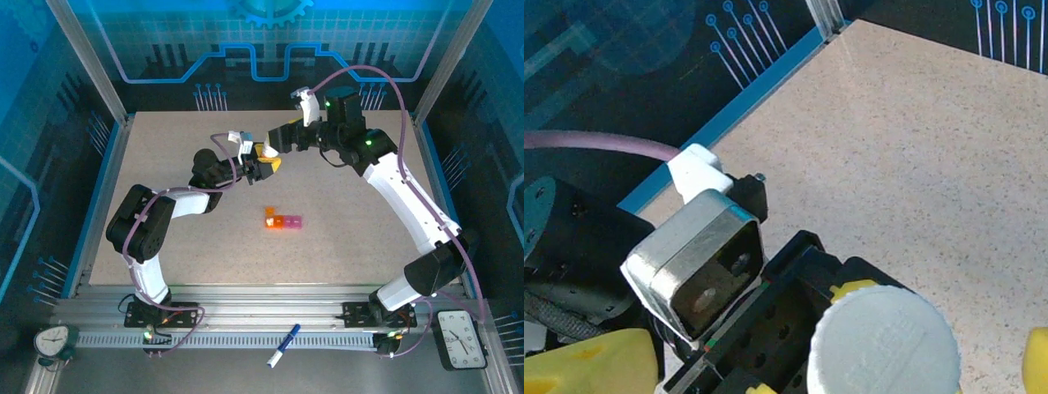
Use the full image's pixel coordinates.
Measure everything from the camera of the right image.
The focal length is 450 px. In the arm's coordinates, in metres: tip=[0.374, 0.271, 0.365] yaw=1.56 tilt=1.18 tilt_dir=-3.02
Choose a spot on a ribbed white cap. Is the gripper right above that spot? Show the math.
Ribbed white cap: pixel (884, 370)
Going straight down, the gripper lands at: (876, 392)
Offset right in the picture ≈ 0.003 m
Offset up in the picture ≈ 0.006 m
Picture right, in the arm's axes = (cos(yaw), sin(yaw)) = (cos(1.56), sin(1.56)) = (0.011, 1.000)
Picture up, in the arm's axes = (-sin(yaw), cos(yaw)) = (-1.000, 0.011)
Move = offset right × picture right + offset up × picture up = 0.003 × (0.011, 1.000) + 0.006 × (-1.000, 0.011) = (-0.006, 0.003) m
Target = tip + move = (0.374, 0.271) + (-0.006, 0.003) = (0.368, 0.274) m
Distance to move = √((-0.006)² + 0.003²) = 0.007 m
Lined up (within 0.02 m)? 0.007 < 0.02, so yes
